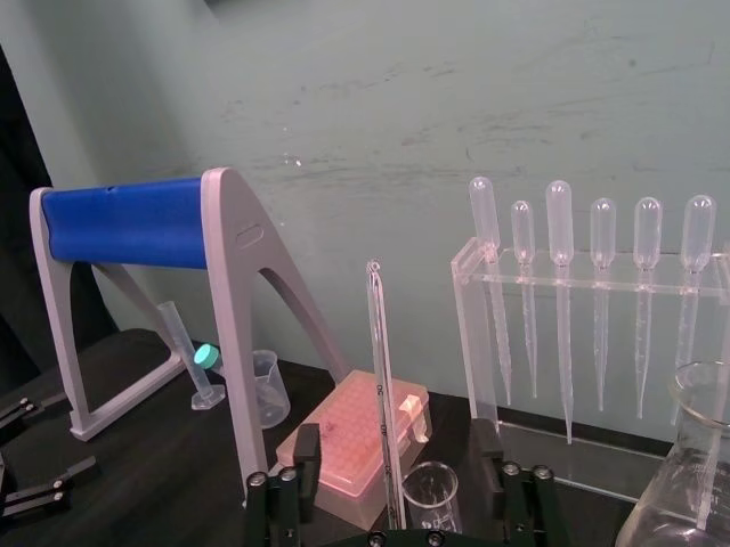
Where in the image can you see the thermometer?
(376,343)

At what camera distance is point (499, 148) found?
577mm

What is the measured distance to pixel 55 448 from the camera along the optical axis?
1.703 ft

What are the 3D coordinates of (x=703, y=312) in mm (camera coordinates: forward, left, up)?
(533, -399, -38)

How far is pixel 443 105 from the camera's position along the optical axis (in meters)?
0.59

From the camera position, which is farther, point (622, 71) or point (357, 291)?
point (357, 291)

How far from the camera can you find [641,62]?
460 millimetres

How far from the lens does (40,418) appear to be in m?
0.37

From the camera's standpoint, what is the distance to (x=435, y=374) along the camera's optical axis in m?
0.82

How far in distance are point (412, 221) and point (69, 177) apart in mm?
1036

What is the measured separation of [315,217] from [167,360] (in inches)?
13.50

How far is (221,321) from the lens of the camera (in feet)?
1.10

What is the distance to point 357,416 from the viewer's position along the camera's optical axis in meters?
0.38

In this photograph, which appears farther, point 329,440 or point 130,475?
point 130,475

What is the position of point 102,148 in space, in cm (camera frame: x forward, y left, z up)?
(105.6, 63.4, 31.4)

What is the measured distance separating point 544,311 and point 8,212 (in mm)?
882

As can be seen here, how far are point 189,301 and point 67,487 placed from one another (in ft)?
2.83

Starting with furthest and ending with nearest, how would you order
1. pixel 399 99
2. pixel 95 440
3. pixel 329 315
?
pixel 329 315
pixel 399 99
pixel 95 440
